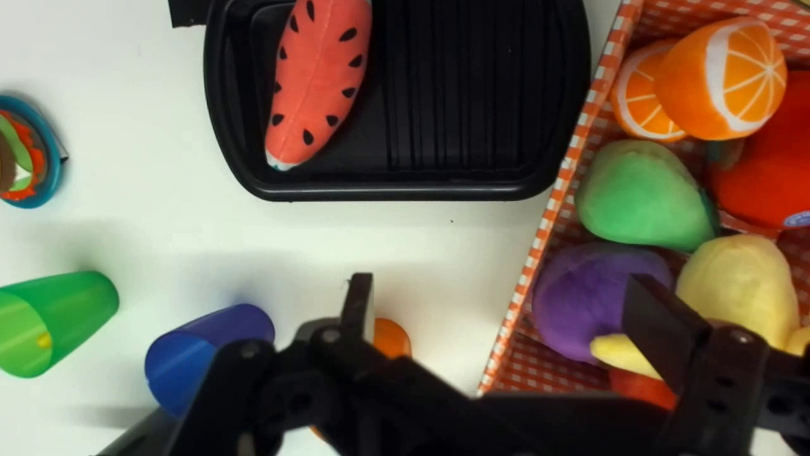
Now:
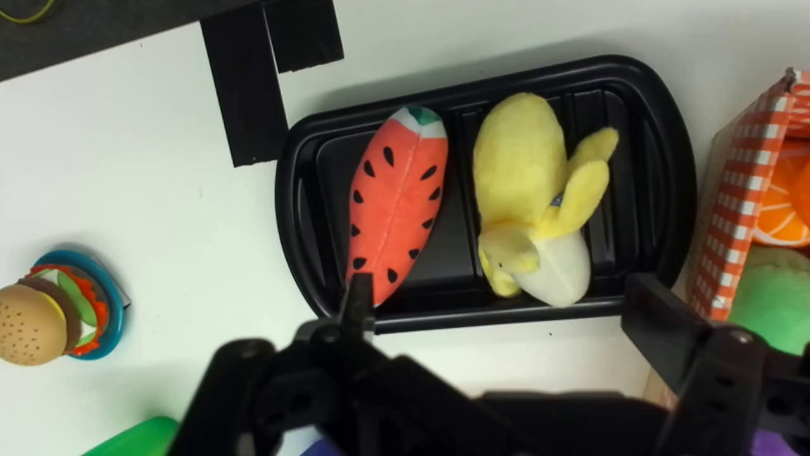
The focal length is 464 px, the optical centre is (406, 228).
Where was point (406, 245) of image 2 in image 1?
[324, 109]
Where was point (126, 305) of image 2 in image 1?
[64, 158]
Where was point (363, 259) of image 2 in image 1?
[281, 116]
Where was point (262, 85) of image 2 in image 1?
out of view
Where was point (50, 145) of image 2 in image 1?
out of view
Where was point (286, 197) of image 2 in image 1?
[216, 56]
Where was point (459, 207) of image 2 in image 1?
[382, 88]
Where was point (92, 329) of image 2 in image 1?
[27, 174]
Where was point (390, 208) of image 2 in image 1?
[306, 69]
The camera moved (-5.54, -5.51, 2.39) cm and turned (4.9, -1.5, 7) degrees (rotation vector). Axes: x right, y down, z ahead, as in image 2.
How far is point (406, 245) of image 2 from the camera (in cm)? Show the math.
In image 1: (324, 109)
Lens distortion: small
With the camera's turn undone = (324, 109) rotated by (-4.9, 1.5, -7) degrees = (327, 161)
Disparity in y = 161 − 245 = -84 px
Pixels from centre = 161 − 228 = -67 px
Depth = (focal length × move down − pixels from centre × move ahead) / disparity = (464 × (-5.51) − (-67) × 2.39) / (-84) = (-2556.64 − (-160.13)) / (-84) = -2396.51 / (-84) = 28.5 cm
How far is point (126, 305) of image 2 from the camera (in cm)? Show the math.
In image 1: (64, 158)
Lens distortion: small
With the camera's turn undone = (64, 158) rotated by (-4.9, 1.5, -7) degrees = (81, 239)
Disparity in y = 239 − 305 = -66 px
Pixels from centre = 239 − 228 = 11 px
Depth = (focal length × move down − pixels from centre × move ahead) / disparity = (464 × (-5.51) − 11 × 2.39) / (-66) = (-2556.64 − 26.29) / (-66) = -2582.93 / (-66) = 39.1 cm
